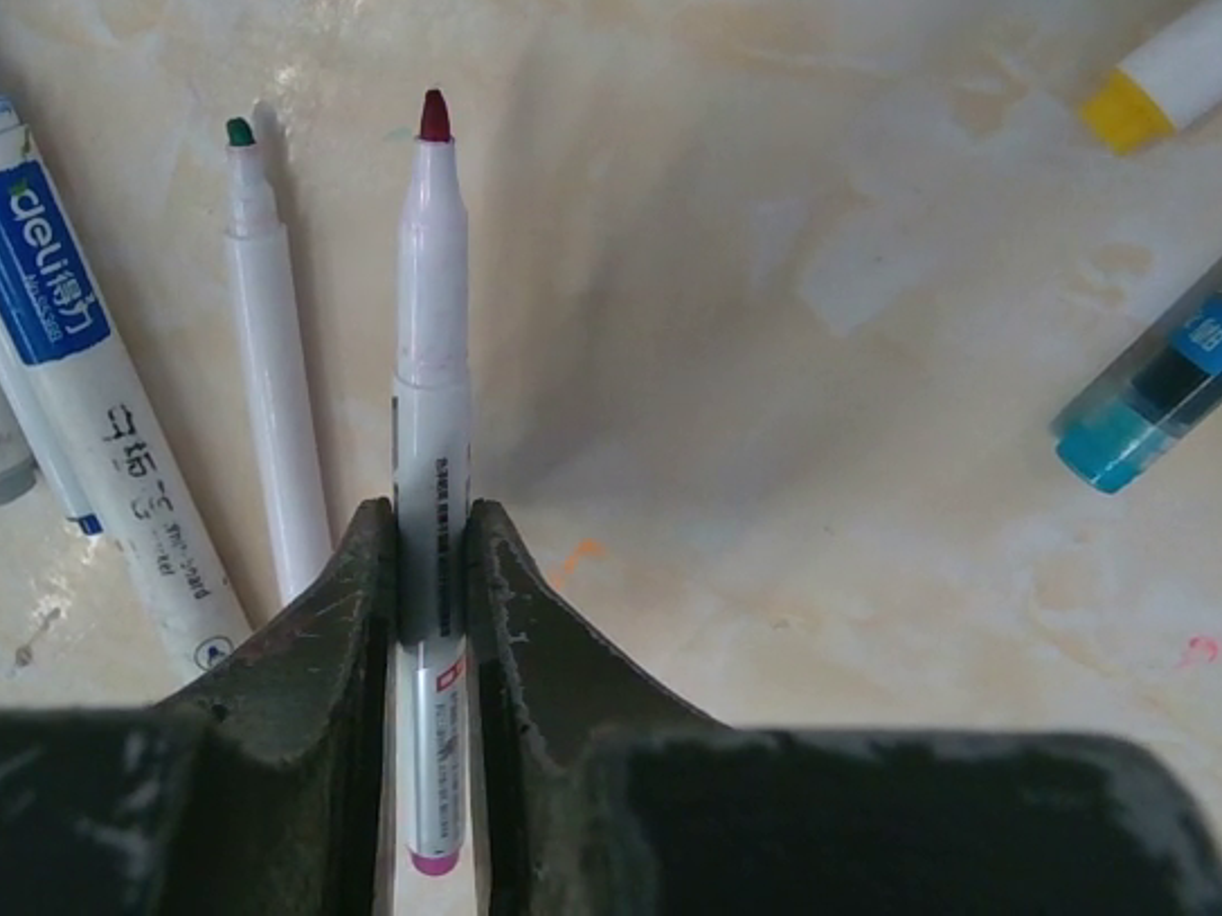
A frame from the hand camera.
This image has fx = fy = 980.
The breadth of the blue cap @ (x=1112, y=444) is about 1 centimetre.
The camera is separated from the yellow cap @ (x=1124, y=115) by 11 centimetres.
